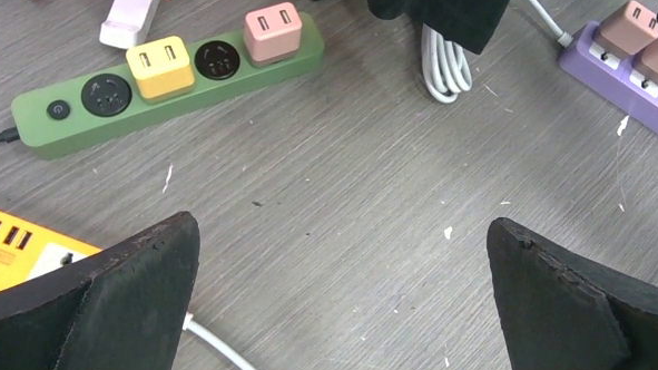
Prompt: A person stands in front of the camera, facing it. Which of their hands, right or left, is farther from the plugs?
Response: right

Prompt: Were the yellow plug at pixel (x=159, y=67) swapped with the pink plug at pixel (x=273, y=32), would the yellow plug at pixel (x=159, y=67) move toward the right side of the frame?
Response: yes

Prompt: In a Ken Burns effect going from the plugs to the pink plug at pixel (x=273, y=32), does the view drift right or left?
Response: left

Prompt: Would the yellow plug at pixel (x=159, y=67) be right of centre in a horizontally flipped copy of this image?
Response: yes

